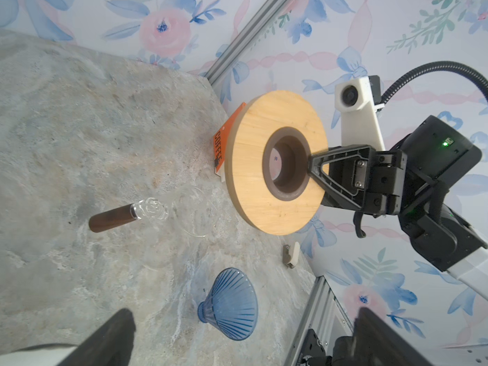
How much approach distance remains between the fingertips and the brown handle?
184 mm
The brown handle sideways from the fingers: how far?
left: 159 mm
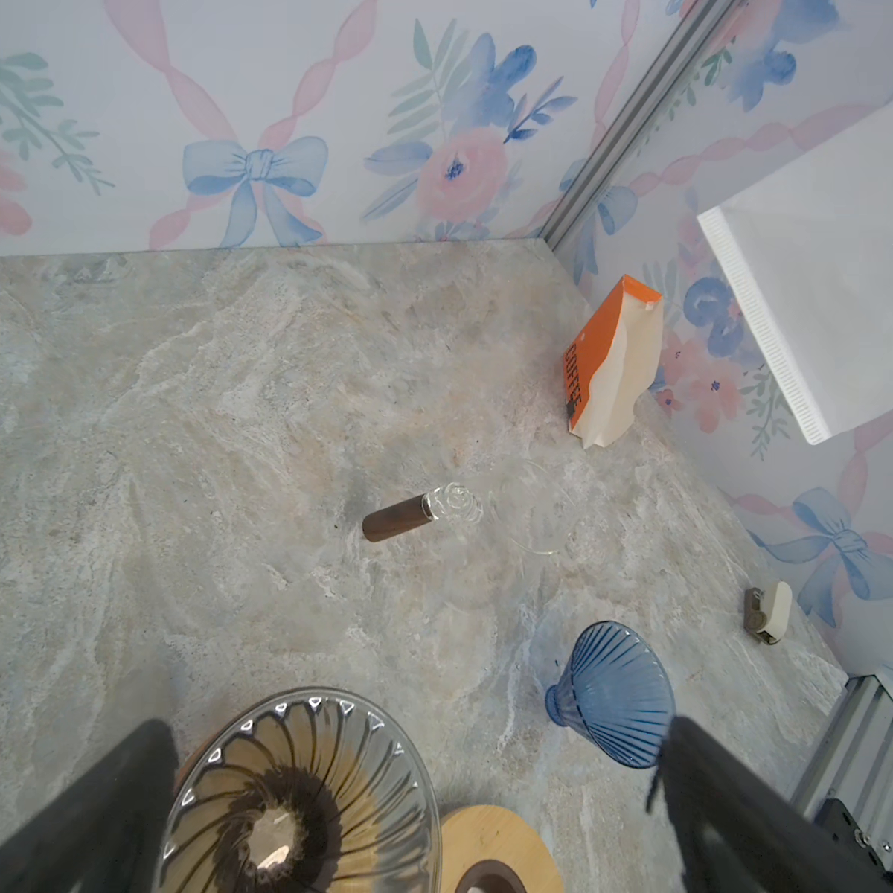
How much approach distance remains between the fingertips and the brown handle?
256 mm
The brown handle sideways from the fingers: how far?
left: 8 mm
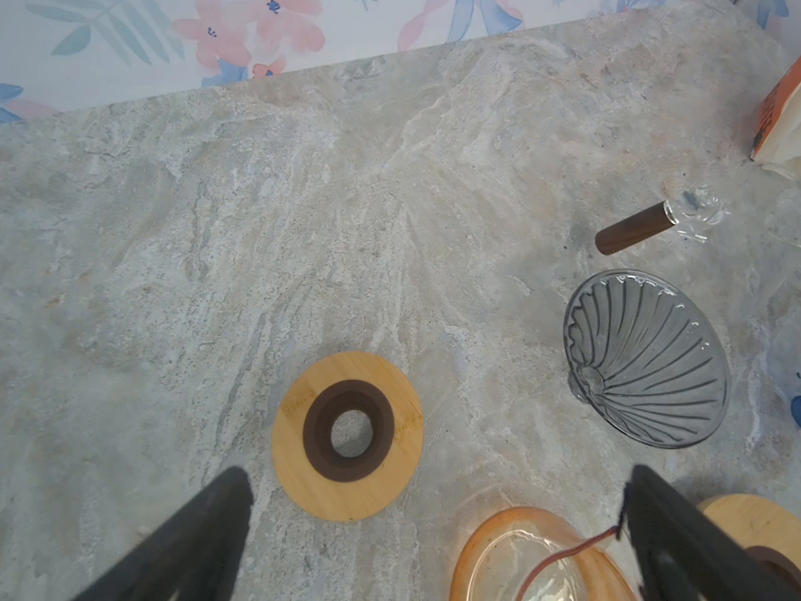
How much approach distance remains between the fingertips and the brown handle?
231 mm
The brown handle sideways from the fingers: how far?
right: 168 mm
